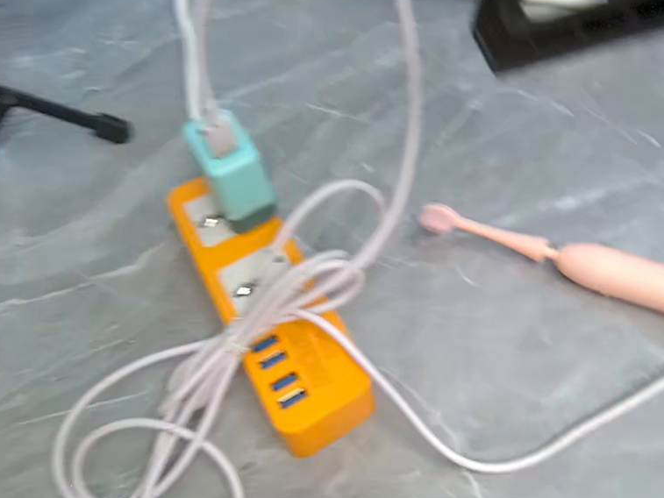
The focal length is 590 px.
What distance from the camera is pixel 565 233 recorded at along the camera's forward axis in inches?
13.29

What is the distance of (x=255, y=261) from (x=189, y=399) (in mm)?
74

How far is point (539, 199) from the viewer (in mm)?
354

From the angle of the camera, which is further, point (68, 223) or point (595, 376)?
point (68, 223)

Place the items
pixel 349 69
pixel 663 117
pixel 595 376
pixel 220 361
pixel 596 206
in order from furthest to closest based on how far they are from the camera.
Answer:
pixel 349 69, pixel 663 117, pixel 596 206, pixel 220 361, pixel 595 376

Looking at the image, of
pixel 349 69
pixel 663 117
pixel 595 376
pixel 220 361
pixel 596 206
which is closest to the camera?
pixel 595 376

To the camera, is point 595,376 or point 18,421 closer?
point 595,376

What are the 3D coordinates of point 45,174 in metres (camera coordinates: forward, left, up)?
(0.420, 0.178, 0.044)

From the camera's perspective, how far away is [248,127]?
1.382 feet

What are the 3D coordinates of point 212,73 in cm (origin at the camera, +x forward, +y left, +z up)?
(45.7, 8.1, 11.8)

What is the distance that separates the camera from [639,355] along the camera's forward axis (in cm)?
28.9

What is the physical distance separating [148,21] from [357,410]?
13.93 inches

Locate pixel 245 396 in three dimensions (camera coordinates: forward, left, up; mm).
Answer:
(314, 42, -72)

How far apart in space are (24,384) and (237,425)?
0.378ft

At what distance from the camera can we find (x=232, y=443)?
0.301 m

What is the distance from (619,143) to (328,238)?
0.660 ft

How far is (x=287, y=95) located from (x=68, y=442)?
9.66 inches

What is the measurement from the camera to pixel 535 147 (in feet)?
1.236

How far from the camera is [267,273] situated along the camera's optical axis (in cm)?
31.6

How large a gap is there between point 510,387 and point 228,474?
144 mm

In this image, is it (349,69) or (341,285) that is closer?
(341,285)

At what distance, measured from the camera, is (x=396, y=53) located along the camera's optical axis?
1.459ft

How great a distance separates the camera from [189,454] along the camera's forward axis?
29.9 cm
